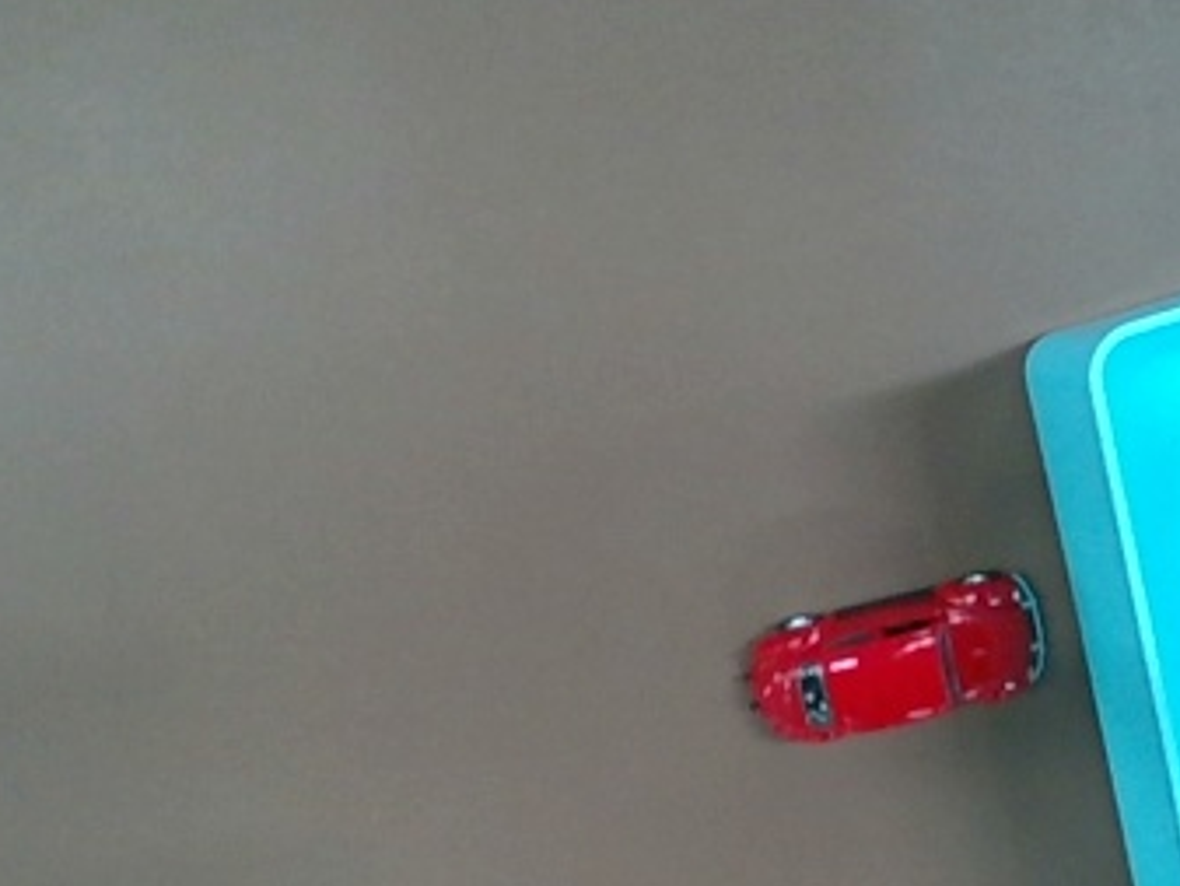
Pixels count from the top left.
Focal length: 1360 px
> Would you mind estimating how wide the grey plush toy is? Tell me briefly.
There isn't a grey plush toy in this view.
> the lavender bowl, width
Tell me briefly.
I can't see the lavender bowl here.
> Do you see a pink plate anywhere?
no
